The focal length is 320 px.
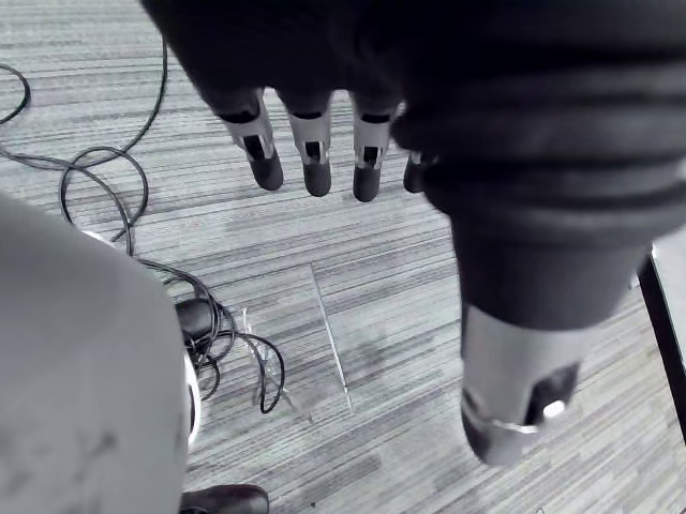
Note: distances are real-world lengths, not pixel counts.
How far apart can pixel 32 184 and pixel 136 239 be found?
0.494 feet

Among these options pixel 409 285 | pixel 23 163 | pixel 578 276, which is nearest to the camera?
pixel 578 276

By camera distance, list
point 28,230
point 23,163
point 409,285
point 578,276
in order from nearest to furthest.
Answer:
point 578,276 → point 28,230 → point 23,163 → point 409,285

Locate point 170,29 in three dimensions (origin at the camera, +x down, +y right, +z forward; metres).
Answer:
(-0.079, -0.060, 0.108)

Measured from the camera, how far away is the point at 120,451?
13.6 centimetres

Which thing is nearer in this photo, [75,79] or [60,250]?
[60,250]

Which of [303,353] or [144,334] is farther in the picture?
[303,353]

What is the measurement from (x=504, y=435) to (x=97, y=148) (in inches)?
24.46

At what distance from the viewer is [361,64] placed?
3.84 inches

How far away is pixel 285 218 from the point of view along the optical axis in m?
0.585

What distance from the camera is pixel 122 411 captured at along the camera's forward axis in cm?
14.1

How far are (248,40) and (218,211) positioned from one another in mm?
476

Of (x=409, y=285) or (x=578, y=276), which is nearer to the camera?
(x=578, y=276)

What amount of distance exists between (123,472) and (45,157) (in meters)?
0.533

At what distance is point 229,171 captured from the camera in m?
0.557

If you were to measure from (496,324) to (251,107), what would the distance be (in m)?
0.140

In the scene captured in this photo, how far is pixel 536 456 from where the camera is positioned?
70.5cm

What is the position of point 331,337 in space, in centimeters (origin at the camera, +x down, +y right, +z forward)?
(12.8, -3.5, 58.2)

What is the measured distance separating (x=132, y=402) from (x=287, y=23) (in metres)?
0.163

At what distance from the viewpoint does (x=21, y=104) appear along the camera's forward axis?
1.517 ft

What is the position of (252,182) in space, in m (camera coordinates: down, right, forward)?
(-0.149, -0.173, 0.570)

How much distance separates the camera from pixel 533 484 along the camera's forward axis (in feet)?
2.273

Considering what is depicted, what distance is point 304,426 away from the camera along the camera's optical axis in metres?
0.543
